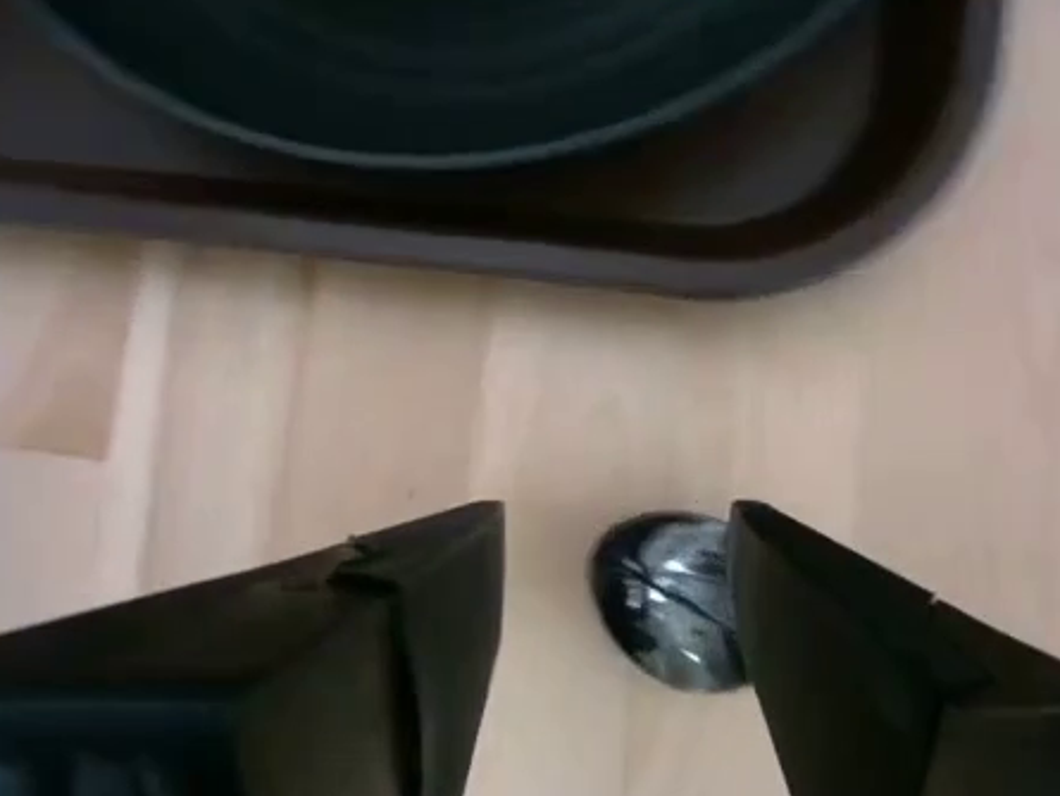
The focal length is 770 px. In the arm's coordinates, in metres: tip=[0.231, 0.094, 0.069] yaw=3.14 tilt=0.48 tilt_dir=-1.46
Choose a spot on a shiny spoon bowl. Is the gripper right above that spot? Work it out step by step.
Shiny spoon bowl: pixel (668, 601)
Where the gripper would land: (617, 528)
Error right in the image ≈ 0.011 m
Error up in the image ≈ -0.016 m
Image right, in the arm's axes = (cos(yaw), sin(yaw)) = (cos(3.14), sin(3.14)) = (-1.000, 0.002)
Image up, in the arm's axes = (-sin(yaw), cos(yaw)) = (-0.002, -1.000)
Move = error right · image right + error up · image up = 0.011 · (-1.000, 0.002) + (-0.016) · (-0.002, -1.000) = (-0.011, 0.016) m
New position = tip + move = (0.231, 0.094) + (-0.011, 0.016) = (0.220, 0.110) m
Distance to move = √((-0.011)² + 0.016²) = 0.019 m
Lined up (within 0.02 m)? 0.019 < 0.02, so yes
